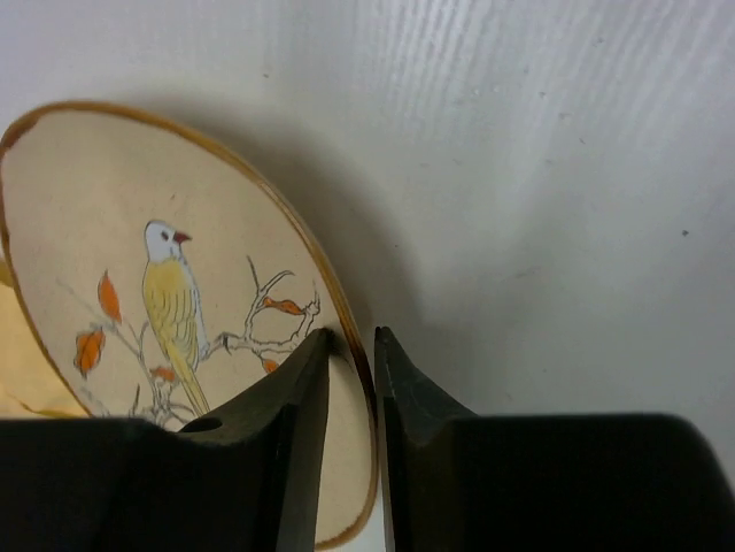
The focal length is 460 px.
What's the 3D distance the surface at (54, 209) to the surface at (369, 251)? Roughly is fine. 13 centimeters
Guess how far the surface at (524, 25) is from the lens. Roughly is fine. 10 centimeters
how far away is the surface at (665, 390) from the camera in this shot
Roughly is fine. 13 centimeters
the depth at the surface at (54, 209)? Roughly is fine. 18 centimeters
How far from the camera would you say the surface at (333, 288) is? Roughly is fine. 14 centimeters
